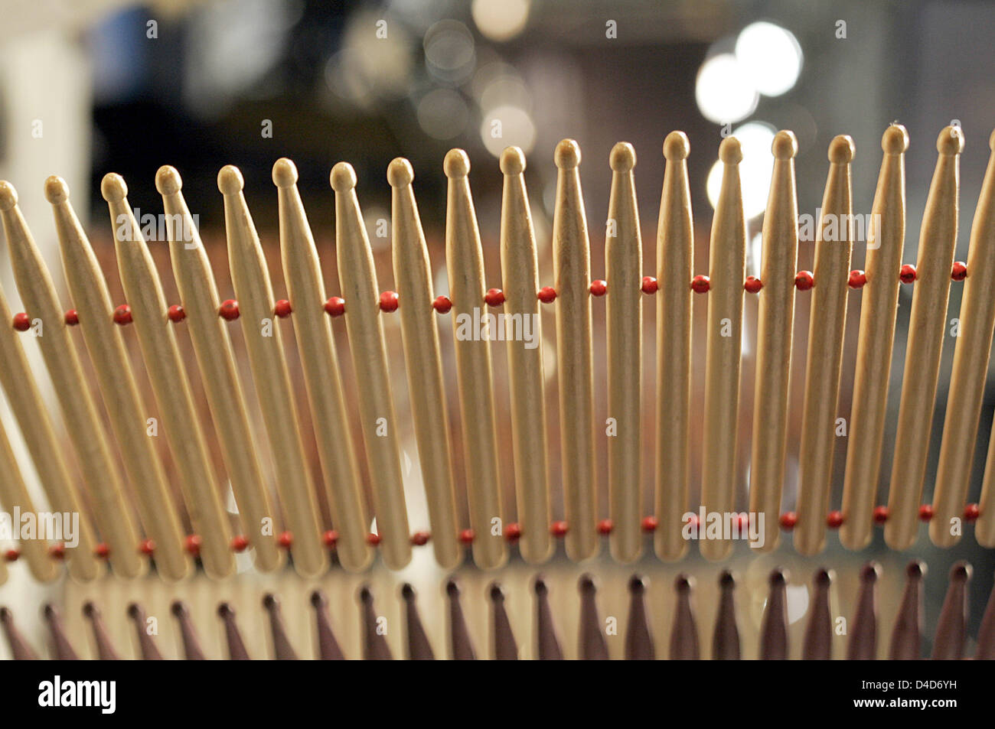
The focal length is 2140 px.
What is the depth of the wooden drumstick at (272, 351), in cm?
38.4
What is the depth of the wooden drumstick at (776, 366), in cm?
38.2
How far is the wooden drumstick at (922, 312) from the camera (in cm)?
38.5
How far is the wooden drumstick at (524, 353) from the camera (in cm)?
38.5
